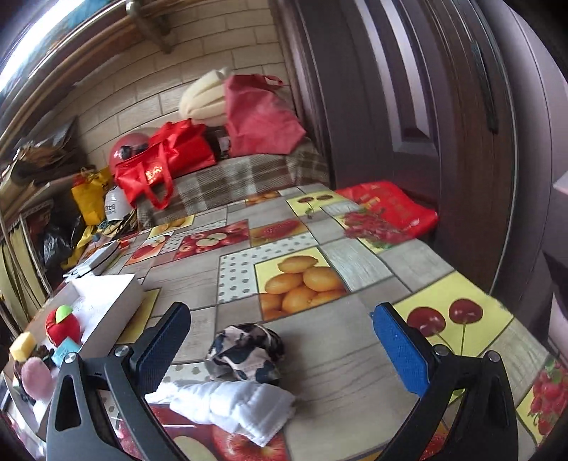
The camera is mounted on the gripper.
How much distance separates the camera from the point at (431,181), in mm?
About 486 millimetres.

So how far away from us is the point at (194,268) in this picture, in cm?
Maybe 35.0 centimetres.

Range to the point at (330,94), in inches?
Estimated at 24.5 inches.

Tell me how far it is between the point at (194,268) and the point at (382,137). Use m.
Roughly 0.717 metres.

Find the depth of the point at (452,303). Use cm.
It's roughly 16.5 centimetres from the lens.

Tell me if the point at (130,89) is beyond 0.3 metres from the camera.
Yep.

